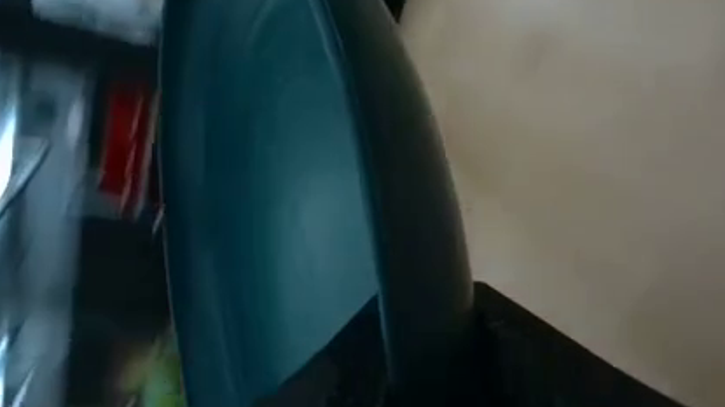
Estimate the camera's range to the spot at (173,196).
237 millimetres
Estimate the camera's range to the spot at (261,100).
182 millimetres
Estimate the camera's range to the spot at (645,371).
185 millimetres
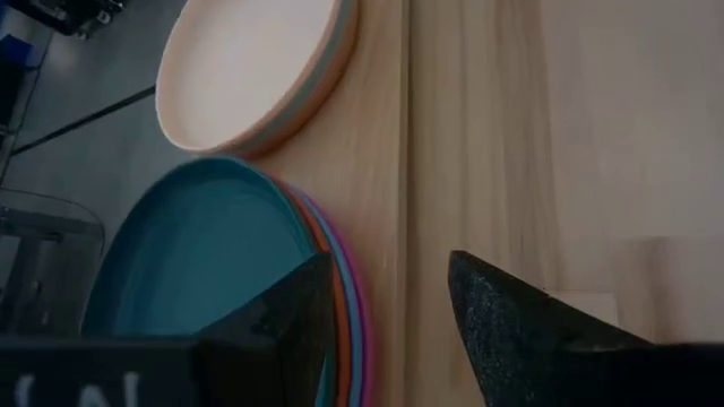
Estimate the camera's range to the spot at (114,103).
2644 millimetres
Estimate the camera's range to the spot at (319,215).
168 millimetres
Estimate the camera's range to the spot at (420,364).
205 millimetres
